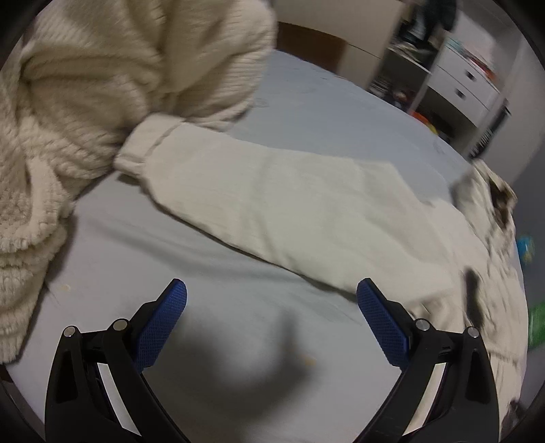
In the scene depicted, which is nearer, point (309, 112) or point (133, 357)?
point (133, 357)

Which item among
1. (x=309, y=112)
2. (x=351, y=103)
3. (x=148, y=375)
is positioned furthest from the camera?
(x=351, y=103)

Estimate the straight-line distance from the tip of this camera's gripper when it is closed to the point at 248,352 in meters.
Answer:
0.080

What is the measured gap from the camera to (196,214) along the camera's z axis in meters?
0.213

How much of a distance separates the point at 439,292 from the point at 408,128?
0.666 meters

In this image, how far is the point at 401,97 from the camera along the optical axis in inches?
47.06

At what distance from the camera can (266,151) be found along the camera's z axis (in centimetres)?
28.3

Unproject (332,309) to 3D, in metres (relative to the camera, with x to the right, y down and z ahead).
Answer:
(0.060, 0.085, 0.189)

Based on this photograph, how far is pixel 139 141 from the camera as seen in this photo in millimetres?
218

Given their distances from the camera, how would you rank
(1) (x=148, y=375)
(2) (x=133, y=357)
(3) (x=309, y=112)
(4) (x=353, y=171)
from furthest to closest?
(3) (x=309, y=112) → (4) (x=353, y=171) → (1) (x=148, y=375) → (2) (x=133, y=357)

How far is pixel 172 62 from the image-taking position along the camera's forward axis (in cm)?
18.3

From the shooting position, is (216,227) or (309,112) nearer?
(216,227)

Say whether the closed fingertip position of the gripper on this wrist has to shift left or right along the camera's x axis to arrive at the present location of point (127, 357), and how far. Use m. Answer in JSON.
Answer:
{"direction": "left", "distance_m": 0.046}

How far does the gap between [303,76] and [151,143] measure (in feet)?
2.275

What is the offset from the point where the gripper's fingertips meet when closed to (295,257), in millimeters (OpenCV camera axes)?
(24, -1, 77)

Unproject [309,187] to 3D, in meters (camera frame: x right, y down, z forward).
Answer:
(0.047, -0.044, 0.259)

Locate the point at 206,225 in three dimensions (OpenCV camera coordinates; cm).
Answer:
(-6.7, 0.3, 21.0)

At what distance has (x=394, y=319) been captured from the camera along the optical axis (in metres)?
0.069

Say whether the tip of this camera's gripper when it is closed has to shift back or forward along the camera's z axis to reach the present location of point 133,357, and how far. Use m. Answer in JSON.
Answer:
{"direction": "back", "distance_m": 0.078}

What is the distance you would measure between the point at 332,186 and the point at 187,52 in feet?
0.852

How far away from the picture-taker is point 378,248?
213mm

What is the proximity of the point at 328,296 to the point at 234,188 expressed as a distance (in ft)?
0.512

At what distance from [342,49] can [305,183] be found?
0.909 m

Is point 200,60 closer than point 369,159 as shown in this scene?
Yes

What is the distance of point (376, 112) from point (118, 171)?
0.755 metres

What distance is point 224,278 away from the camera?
0.187 metres

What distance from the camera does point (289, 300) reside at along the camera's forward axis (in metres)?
0.187
